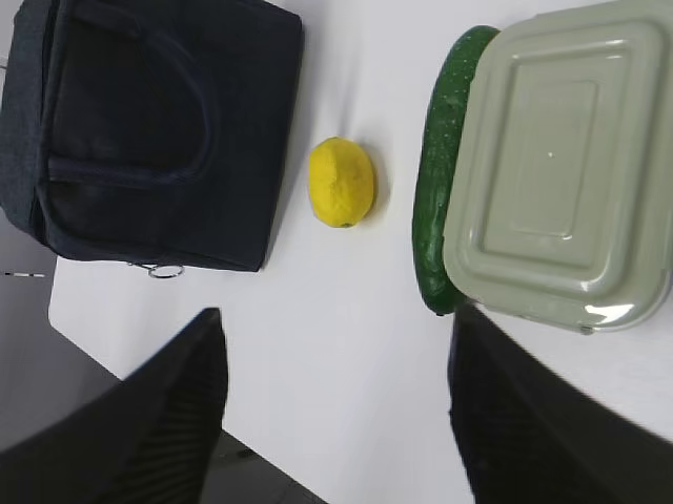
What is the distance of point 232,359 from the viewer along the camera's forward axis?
483 millimetres

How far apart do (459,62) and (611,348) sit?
0.566 feet

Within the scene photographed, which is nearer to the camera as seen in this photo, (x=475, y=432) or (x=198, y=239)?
(x=475, y=432)

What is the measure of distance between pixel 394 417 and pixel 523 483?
0.281m

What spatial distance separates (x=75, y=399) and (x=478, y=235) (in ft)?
3.540

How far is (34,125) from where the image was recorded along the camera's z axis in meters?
0.349

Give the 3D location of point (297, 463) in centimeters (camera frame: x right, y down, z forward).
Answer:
(-3.3, 18.1, 40.6)

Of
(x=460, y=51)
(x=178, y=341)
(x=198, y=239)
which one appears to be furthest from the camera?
(x=198, y=239)

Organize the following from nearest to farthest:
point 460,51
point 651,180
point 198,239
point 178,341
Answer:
point 178,341
point 651,180
point 460,51
point 198,239

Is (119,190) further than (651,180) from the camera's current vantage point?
Yes

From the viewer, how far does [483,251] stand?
0.247m

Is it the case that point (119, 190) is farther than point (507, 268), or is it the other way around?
point (119, 190)

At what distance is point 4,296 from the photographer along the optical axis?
103.5 cm

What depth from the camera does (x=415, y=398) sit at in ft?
1.098

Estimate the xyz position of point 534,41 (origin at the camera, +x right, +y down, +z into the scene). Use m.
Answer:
(0.092, -0.090, 0.244)

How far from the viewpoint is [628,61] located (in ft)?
0.701

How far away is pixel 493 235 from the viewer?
246 millimetres

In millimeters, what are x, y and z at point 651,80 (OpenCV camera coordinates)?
(124, -61, 207)

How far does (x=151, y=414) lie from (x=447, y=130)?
0.249 metres

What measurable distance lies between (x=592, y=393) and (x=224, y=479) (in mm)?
1258

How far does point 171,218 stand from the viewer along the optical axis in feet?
1.296

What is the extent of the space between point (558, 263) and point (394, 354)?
0.156m

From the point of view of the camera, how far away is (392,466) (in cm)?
34.1
